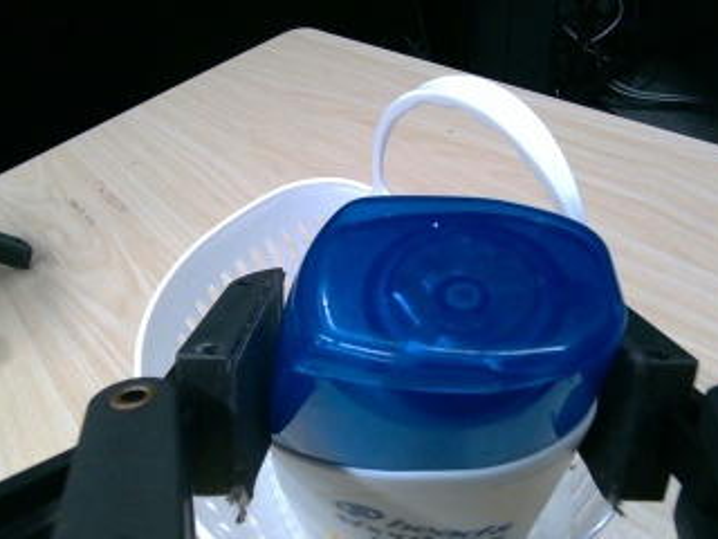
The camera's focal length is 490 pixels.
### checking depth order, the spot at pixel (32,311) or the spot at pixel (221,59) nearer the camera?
the spot at pixel (32,311)

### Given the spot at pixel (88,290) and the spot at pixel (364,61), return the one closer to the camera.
the spot at pixel (88,290)

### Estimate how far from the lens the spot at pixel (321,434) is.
about 2.9 in

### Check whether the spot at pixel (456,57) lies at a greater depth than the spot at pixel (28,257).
yes

